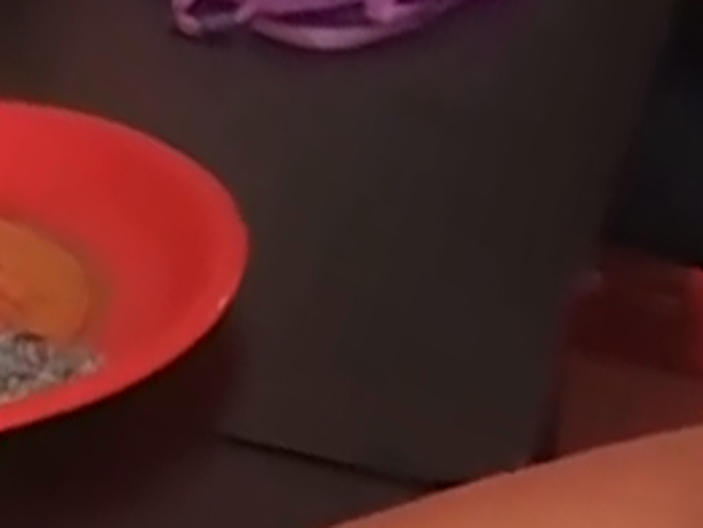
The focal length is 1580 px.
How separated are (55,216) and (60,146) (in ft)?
0.097

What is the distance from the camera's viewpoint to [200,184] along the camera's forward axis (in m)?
0.578

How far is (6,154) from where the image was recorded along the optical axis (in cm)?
61.0

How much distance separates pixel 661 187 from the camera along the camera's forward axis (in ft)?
3.948

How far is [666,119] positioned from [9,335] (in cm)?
75.1

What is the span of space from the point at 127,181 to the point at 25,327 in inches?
3.00

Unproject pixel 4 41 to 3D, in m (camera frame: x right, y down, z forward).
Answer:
(-0.259, -0.165, 1.161)

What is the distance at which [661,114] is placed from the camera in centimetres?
118.1

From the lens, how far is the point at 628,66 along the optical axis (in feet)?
3.757

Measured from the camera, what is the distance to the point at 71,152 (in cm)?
60.6

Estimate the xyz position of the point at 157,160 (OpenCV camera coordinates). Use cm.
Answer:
(-7.3, -3.9, 59.3)

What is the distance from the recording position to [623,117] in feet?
3.845

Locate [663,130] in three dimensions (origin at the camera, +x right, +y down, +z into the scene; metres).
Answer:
(0.233, -0.100, 1.186)

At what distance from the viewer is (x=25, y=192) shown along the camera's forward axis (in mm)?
605

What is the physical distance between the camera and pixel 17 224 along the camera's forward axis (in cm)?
59.5
